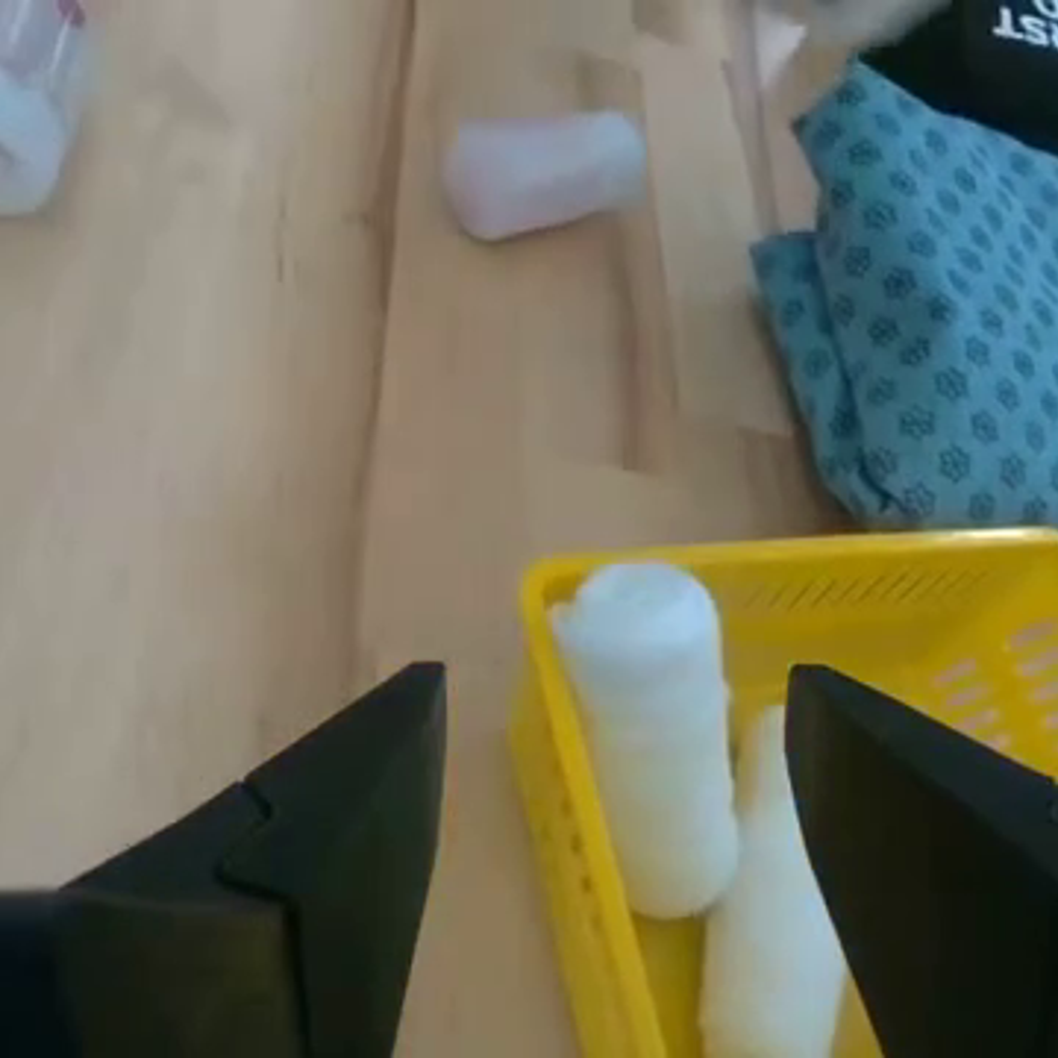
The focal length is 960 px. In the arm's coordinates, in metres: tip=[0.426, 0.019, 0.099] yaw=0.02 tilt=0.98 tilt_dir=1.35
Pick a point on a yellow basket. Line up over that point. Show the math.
Yellow basket: at (959, 618)
Going straight down, the gripper lands at: (416, 901)
Gap right in the image: about 0.135 m
Gap up in the image: about 0.075 m
Image right, in the arm's axes = (cos(yaw), sin(yaw)) = (cos(0.02), sin(0.02)) = (1.000, 0.020)
Image up, in the arm's axes = (-sin(yaw), cos(yaw)) = (-0.020, 1.000)
Move = gap right * image right + gap up * image up = 0.135 * (1.000, 0.020) + 0.075 * (-0.020, 1.000) = (0.134, 0.078) m
Target = tip + move = (0.426, 0.019) + (0.134, 0.078) = (0.560, 0.097) m
Distance to move = sqrt(0.134^2 + 0.078^2) = 0.155 m
Lined up to begin with (within 0.02 m)? 0.155 >= 0.02, so no
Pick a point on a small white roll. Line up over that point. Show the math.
Small white roll: at (642, 630)
Going straight down, the gripper lands at: (416, 901)
Gap right in the image: about 0.026 m
Gap up in the image: about 0.036 m
Image right, in the arm's axes = (cos(yaw), sin(yaw)) = (cos(0.02), sin(0.02)) = (1.000, 0.020)
Image up, in the arm's axes = (-sin(yaw), cos(yaw)) = (-0.020, 1.000)
Move = gap right * image right + gap up * image up = 0.026 * (1.000, 0.020) + 0.036 * (-0.020, 1.000) = (0.025, 0.037) m
Target = tip + move = (0.426, 0.019) + (0.025, 0.037) = (0.451, 0.056) m
Distance to move = sqrt(0.025^2 + 0.037^2) = 0.045 m
Lined up to begin with (within 0.02 m)? 0.045 >= 0.02, so no
